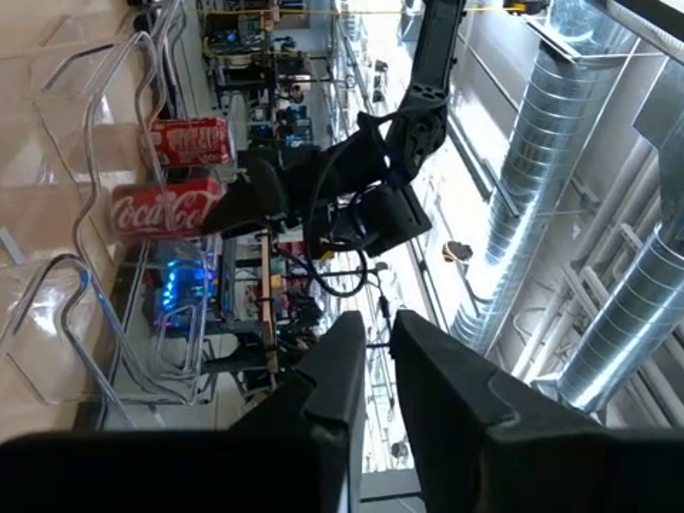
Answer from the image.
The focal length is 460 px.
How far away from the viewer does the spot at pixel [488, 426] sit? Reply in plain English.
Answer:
Estimated at 6.2 centimeters.
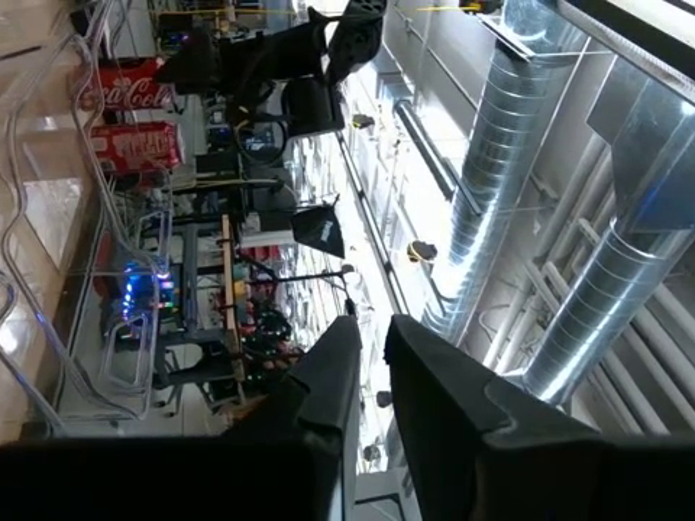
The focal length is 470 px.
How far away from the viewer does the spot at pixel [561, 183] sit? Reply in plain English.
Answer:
Estimated at 302.0 centimeters.
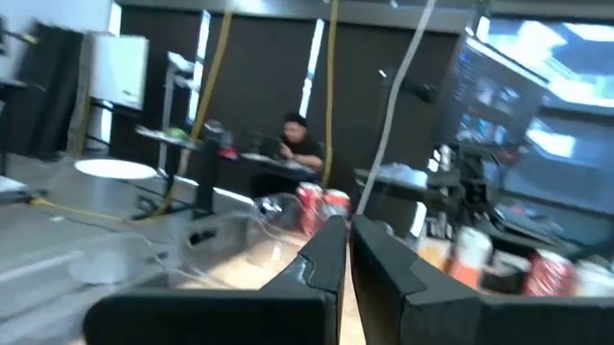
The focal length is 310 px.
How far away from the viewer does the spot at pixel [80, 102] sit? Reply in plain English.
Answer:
Estimated at 407.5 centimeters.
